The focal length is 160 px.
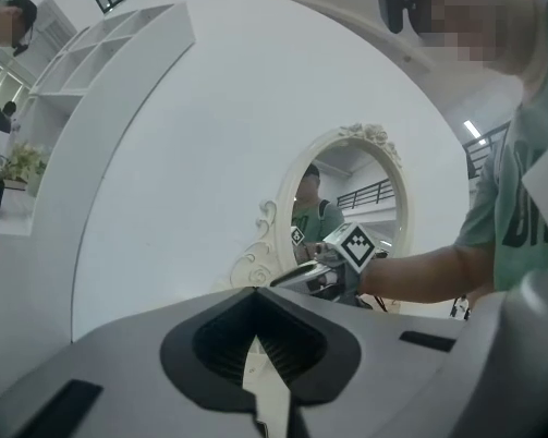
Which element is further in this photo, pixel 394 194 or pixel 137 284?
pixel 394 194

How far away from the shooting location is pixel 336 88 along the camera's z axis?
22.40 inches

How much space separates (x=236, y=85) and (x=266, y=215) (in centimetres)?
54.1

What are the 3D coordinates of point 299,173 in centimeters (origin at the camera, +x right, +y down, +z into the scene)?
(7.9, -14.0, 49.9)

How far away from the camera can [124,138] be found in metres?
0.480

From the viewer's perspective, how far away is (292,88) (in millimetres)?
550

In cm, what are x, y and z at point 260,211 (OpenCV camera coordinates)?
(-4.0, -2.1, 50.0)

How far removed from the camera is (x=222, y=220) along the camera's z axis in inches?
19.60

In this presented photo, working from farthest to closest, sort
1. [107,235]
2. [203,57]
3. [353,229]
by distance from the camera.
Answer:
1. [203,57]
2. [107,235]
3. [353,229]

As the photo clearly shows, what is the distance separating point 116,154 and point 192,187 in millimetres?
415

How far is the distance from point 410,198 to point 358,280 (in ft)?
1.675

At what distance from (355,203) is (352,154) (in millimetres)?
184

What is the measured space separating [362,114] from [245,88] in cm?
49.1

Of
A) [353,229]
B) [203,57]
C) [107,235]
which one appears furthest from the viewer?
[203,57]

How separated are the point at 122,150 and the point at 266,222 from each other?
2.154 ft

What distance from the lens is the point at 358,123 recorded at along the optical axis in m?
0.535

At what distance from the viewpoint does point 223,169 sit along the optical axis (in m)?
0.508

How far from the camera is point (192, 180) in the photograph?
49.7 centimetres

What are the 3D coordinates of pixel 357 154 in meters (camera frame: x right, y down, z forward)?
(0.321, -0.240, 0.563)

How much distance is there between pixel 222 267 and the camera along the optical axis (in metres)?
0.486

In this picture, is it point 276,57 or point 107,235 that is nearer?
point 107,235

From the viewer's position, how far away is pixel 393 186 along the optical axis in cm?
55.8
